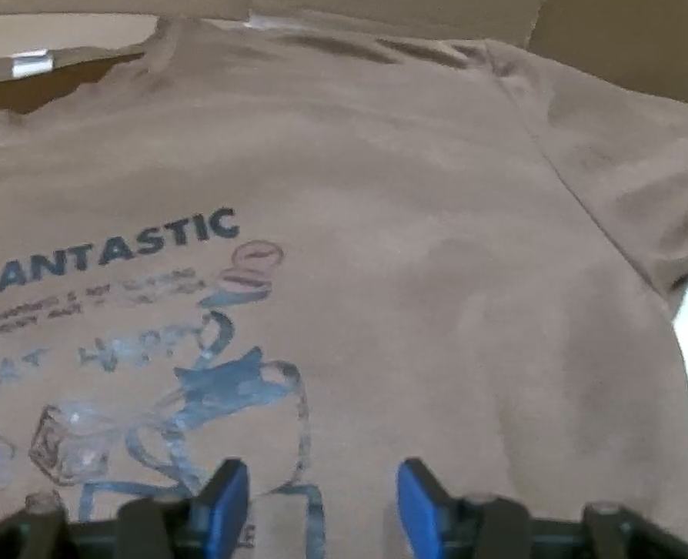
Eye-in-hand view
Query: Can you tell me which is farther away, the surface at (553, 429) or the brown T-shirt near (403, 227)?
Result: brown T-shirt near (403, 227)
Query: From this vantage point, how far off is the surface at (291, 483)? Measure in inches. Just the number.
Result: 6.8
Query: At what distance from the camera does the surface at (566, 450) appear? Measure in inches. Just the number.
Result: 7.5
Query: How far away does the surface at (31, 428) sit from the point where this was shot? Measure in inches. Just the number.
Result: 6.6
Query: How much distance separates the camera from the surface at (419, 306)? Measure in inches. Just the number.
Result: 8.7
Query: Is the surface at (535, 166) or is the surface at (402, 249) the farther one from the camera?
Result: surface at (535, 166)
